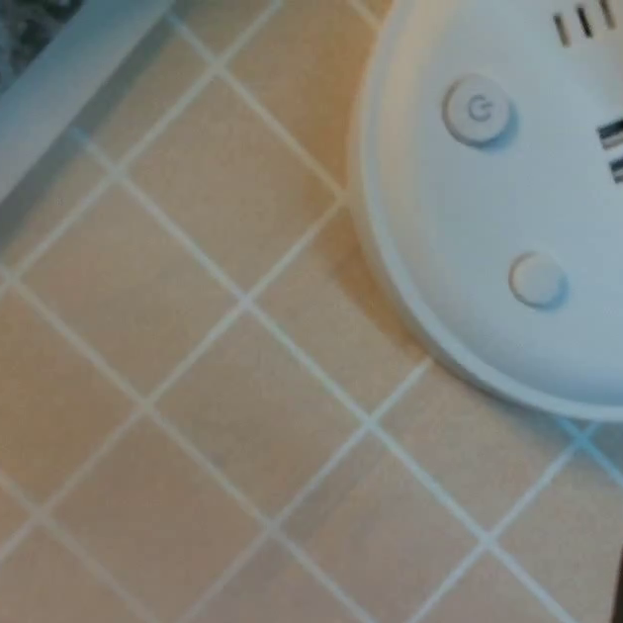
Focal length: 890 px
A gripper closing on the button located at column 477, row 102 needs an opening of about 1.7 cm.
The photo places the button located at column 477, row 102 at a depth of 21.8 cm.
